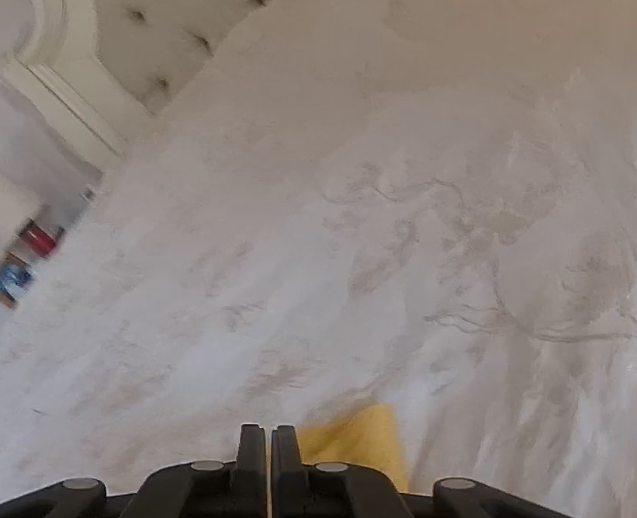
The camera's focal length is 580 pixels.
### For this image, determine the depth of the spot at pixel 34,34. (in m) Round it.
1.28 m.

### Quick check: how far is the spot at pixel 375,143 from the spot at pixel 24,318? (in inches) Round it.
31 in.

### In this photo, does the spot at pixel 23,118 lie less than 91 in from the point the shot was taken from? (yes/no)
Yes.

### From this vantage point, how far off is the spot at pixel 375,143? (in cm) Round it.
50 cm.

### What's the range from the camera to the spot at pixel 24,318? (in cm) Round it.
97 cm.

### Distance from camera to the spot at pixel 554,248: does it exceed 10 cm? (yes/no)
Yes.

